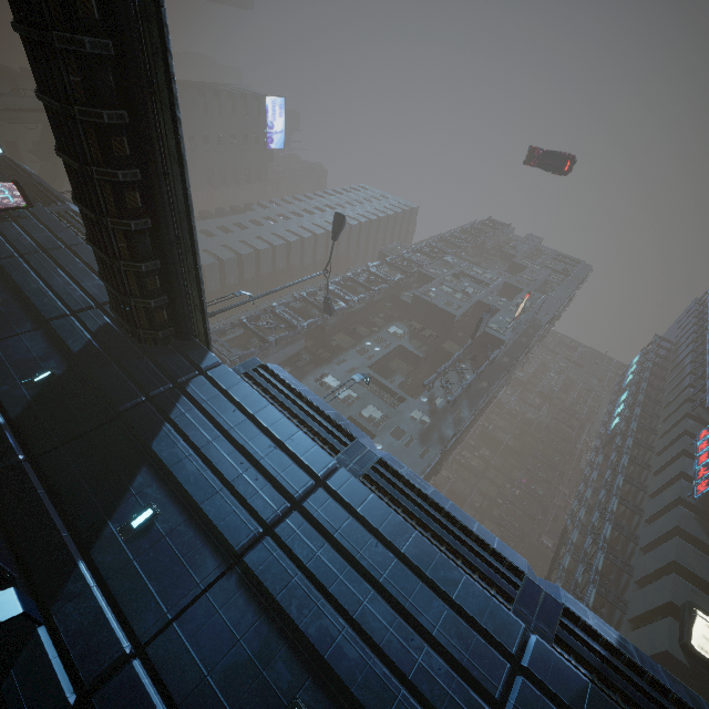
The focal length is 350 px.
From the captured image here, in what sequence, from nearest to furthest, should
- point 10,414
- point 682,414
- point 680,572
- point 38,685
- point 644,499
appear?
point 38,685 < point 10,414 < point 680,572 < point 644,499 < point 682,414

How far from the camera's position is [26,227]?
1866 cm

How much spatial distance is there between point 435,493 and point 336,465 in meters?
3.41

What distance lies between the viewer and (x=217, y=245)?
51.2 m

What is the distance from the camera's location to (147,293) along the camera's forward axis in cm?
1201

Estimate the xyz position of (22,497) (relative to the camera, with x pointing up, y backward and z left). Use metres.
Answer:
(-3.51, -8.67, 8.12)

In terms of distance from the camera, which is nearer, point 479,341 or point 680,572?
point 680,572

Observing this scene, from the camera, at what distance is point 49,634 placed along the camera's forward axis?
7.02 m

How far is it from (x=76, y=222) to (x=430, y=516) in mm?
25074

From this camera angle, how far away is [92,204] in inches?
407

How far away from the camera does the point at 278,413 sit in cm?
1180

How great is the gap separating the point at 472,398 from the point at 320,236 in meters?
39.7

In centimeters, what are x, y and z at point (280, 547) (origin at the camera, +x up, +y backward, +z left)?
(-484, -888, 184)

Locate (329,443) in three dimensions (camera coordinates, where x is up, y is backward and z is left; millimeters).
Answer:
(-2977, -11836, 832)

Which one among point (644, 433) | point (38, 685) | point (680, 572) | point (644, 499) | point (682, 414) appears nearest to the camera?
point (38, 685)

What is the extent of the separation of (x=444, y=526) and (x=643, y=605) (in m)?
22.5

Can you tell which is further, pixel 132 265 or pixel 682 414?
pixel 682 414

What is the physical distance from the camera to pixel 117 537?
8508 mm

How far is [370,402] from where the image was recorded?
106 ft

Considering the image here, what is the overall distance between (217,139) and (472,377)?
227 ft

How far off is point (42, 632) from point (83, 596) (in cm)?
74

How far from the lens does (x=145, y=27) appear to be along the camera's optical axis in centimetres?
845

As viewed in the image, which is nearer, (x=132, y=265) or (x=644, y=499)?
(x=132, y=265)
